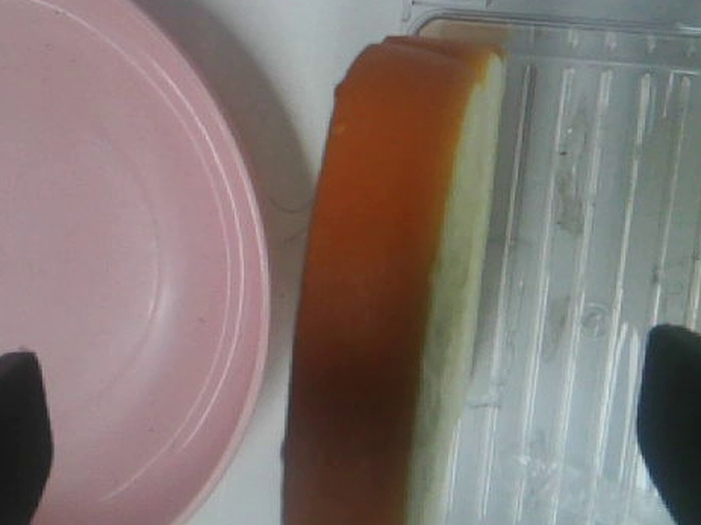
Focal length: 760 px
Measured in the wrist cam image, the slice at (398, 230)'s vertical distance from the end effector's aim line is 0.032 m up.
Seen from the wrist camera, the pink round plate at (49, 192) is offset from the fingertips by 0.089 m left.
The TCP must translate sideways to align with the slice at (398, 230), by 0.009 m right.
The axial distance from the jaws to the pink round plate is 0.133 m.
